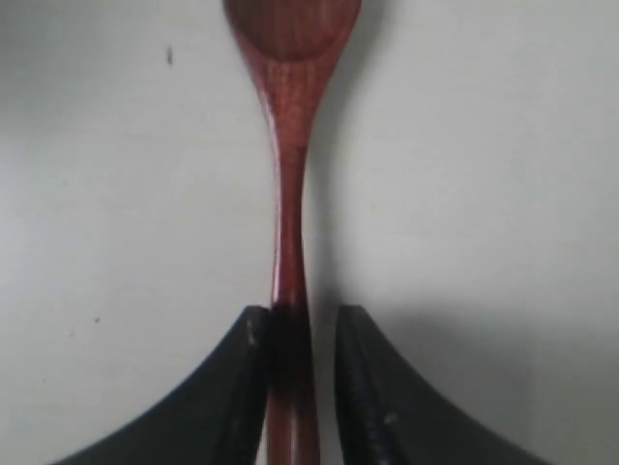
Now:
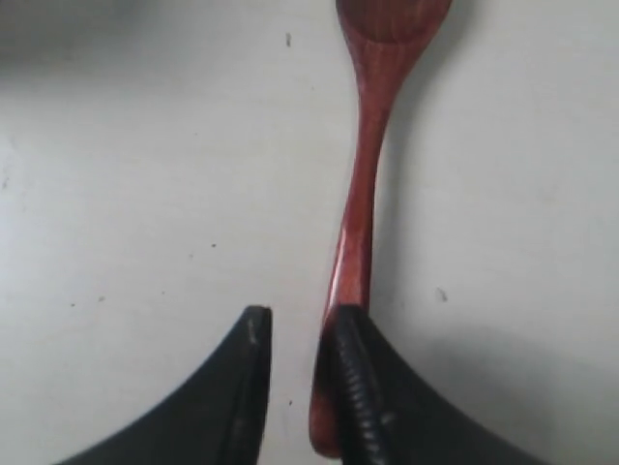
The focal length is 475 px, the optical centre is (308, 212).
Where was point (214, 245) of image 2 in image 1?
[103, 310]
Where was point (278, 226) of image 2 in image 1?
[175, 282]
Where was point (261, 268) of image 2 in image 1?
[160, 332]
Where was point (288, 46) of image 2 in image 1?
[171, 64]
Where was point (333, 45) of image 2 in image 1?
[225, 57]
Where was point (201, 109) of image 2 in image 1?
[71, 148]
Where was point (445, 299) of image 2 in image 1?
hidden
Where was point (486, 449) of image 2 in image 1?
on the gripper
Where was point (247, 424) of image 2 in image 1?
on the gripper
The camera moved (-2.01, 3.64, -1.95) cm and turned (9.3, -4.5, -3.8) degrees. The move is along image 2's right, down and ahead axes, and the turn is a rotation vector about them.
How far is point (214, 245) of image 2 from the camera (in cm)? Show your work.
In image 1: (103, 310)
Lens distortion: small
Corrected for the turn = (103, 310) rotated by (-9.3, 4.5, 3.8) degrees = (129, 376)
Shift in y = 376 − 245 = 131 px
Pixels from centre = 376 − 212 = 164 px
Depth = (focal length × move down − pixels from centre × move ahead) / shift = (475 × 3.64 − 164 × (-1.95)) / 131 = (1729 − (-319.8)) / 131 = 2048.8 / 131 = 15.6 cm
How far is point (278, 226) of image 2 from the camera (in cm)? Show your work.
In image 1: (175, 282)
Lens distortion: small
Corrected for the turn = (175, 282) rotated by (-9.3, 4.5, 3.8) degrees = (203, 353)
Shift in y = 353 − 226 = 127 px
Pixels from centre = 353 − 212 = 141 px
Depth = (focal length × move down − pixels from centre × move ahead) / shift = (475 × 3.64 − 141 × (-1.95)) / 127 = (1729 − (-274.95)) / 127 = 2003.95 / 127 = 15.8 cm
